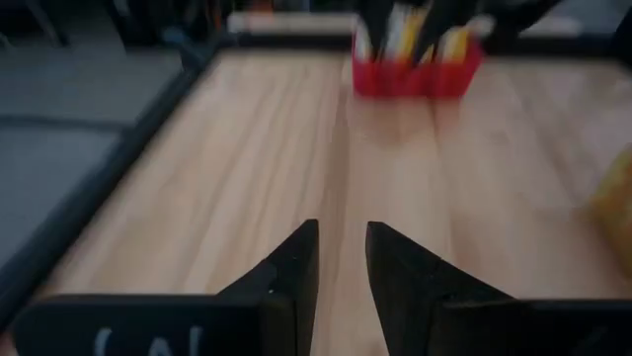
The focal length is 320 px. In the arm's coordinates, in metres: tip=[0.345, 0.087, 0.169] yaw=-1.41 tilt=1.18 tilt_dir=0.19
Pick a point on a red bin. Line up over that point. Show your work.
Red bin: pixel (415, 81)
Going straight down, the gripper lands: below the image
Gap right in the image ≈ 0.122 m
Gap up in the image ≈ 0.373 m
Image right, in the arm's axes = (cos(yaw), sin(yaw)) = (cos(-1.41), sin(-1.41)) = (0.160, -0.987)
Image up, in the arm's axes = (-sin(yaw), cos(yaw)) = (0.987, 0.160)
Move = gap right × image right + gap up × image up = 0.122 × (0.160, -0.987) + 0.373 × (0.987, 0.160) = (0.388, -0.061) m
Target = tip + move = (0.345, 0.087) + (0.388, -0.061) = (0.733, 0.026) m
Distance to move = √(0.388² + (-0.061)²) = 0.393 m
Lined up already (within 0.02 m)? 0.393 ≥ 0.02, so no
